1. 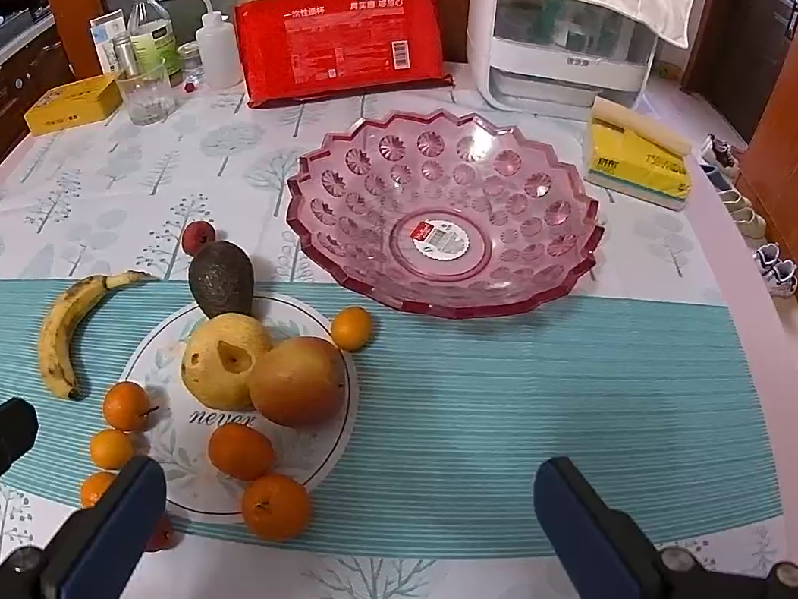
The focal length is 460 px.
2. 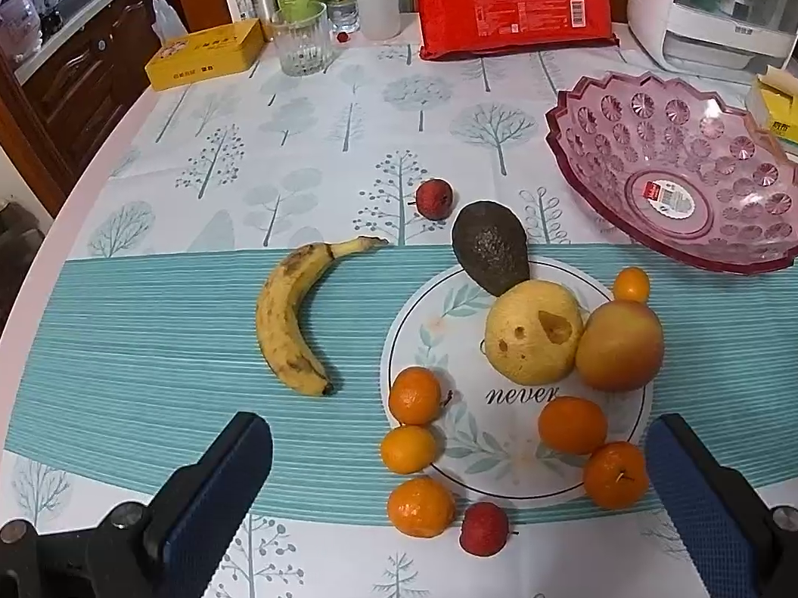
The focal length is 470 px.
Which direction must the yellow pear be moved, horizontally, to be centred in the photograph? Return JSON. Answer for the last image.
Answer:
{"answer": "left"}
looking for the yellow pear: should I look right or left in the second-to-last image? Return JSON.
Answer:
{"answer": "left"}
